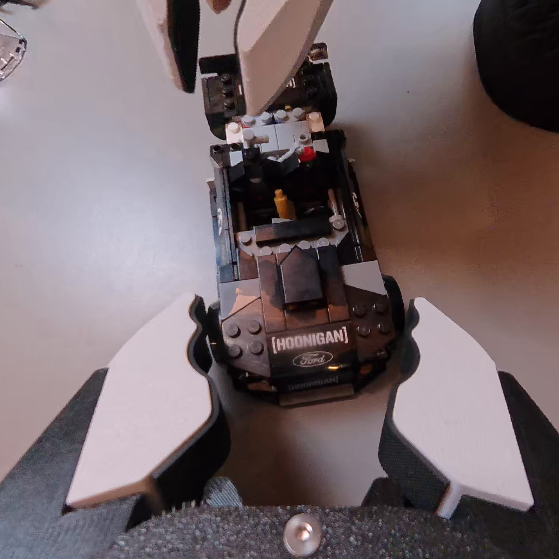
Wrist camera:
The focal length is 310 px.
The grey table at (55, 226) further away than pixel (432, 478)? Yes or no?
yes
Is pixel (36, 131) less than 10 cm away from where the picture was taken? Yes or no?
no
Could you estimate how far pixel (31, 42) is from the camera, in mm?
Looks like 242 mm.
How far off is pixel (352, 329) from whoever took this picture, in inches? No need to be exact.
Around 4 in.
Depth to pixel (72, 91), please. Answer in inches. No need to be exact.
Its depth is about 9 in.
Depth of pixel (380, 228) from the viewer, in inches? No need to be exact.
It's 6 in away.
